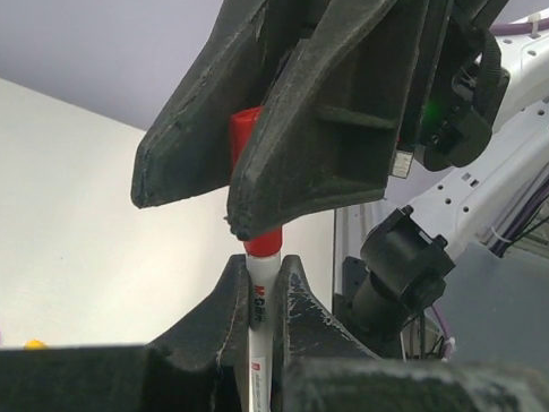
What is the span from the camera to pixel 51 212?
1.655 ft

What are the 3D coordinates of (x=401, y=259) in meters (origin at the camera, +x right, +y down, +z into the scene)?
(0.124, 0.052, 0.428)

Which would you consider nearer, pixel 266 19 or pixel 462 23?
pixel 266 19

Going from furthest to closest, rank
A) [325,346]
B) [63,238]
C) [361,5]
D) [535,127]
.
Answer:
[63,238] → [535,127] → [361,5] → [325,346]

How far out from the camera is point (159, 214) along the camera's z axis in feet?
1.84

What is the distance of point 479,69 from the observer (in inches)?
9.93

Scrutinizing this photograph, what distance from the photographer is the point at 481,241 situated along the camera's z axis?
2.506 ft

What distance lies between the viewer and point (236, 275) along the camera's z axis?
0.400ft

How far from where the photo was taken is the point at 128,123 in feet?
2.46

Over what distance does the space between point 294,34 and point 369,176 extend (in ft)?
0.16

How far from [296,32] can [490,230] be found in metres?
0.73

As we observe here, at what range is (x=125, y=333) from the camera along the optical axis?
0.42 m

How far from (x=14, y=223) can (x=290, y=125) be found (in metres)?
0.48

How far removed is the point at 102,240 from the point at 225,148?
43.1cm

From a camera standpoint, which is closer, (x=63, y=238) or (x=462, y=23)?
(x=462, y=23)

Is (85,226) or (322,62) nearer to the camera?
(322,62)

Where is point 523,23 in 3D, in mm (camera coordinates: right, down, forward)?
(187, -137, 315)

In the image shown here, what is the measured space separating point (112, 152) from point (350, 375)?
647mm

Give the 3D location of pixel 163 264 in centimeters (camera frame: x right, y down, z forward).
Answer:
(-12.3, 6.5, 49.9)

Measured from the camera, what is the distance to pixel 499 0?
21.9 cm

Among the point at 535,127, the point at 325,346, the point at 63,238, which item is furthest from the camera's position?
the point at 63,238

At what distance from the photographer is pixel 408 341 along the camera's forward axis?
0.52m

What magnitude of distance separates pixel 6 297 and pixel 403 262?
369mm
